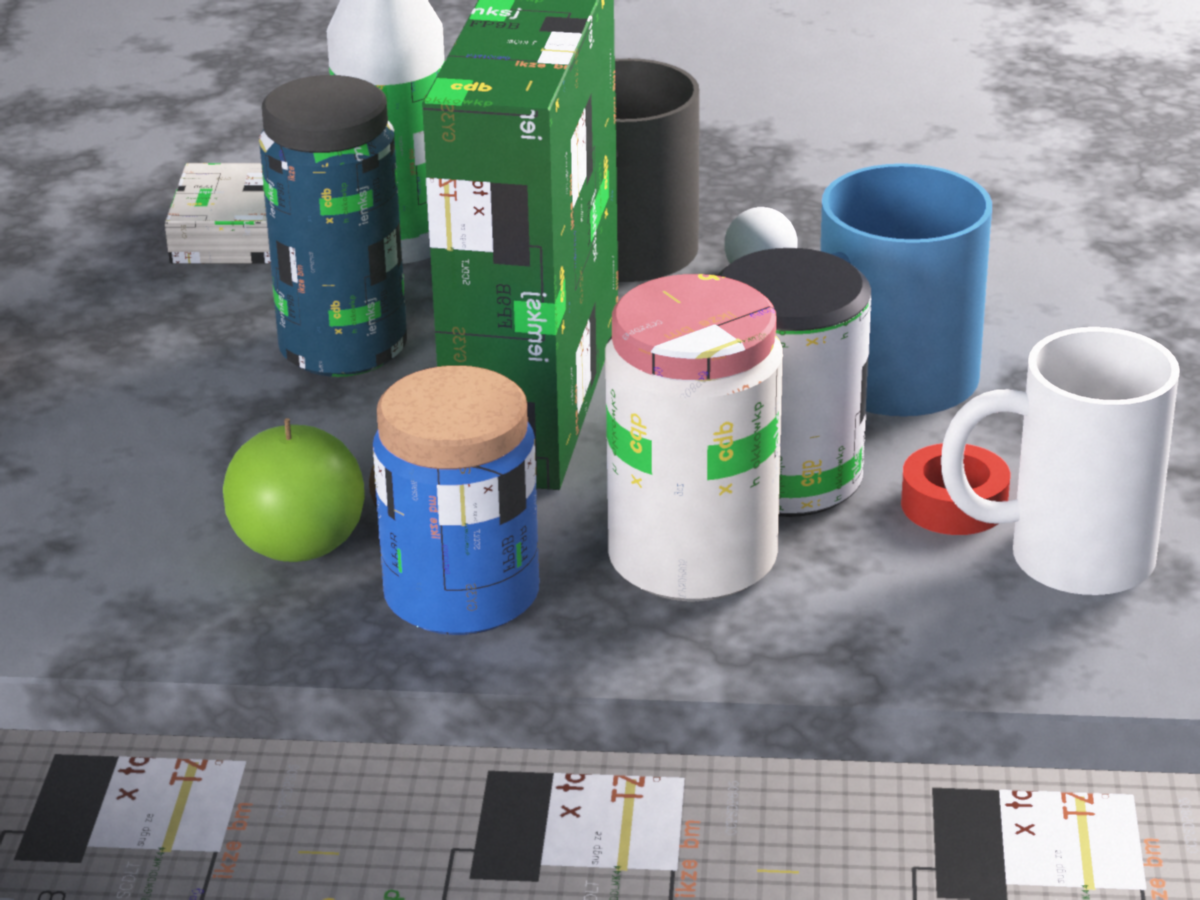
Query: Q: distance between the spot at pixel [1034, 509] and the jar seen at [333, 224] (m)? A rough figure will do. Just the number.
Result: 0.4
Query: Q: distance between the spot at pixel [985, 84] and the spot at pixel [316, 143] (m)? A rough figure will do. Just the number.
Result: 0.5
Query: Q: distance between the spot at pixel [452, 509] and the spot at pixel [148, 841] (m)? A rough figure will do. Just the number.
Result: 1.3
